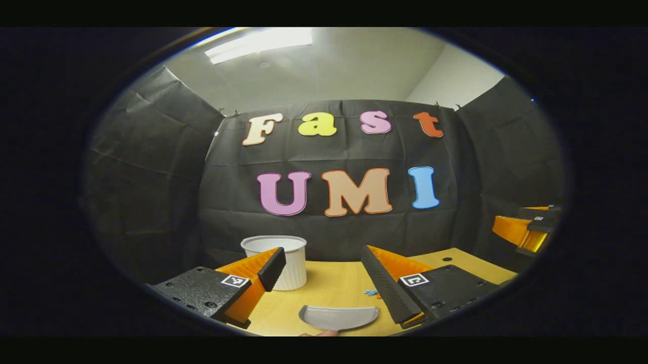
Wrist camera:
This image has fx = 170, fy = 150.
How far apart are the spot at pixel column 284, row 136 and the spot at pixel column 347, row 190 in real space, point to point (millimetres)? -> 441 mm
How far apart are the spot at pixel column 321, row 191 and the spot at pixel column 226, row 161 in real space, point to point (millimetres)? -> 586 mm
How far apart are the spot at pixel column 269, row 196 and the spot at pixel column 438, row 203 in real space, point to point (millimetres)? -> 819 mm
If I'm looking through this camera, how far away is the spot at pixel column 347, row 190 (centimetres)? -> 68.9 cm
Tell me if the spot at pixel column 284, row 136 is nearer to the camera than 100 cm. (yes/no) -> yes
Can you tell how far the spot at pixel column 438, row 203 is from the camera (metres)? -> 0.627 m
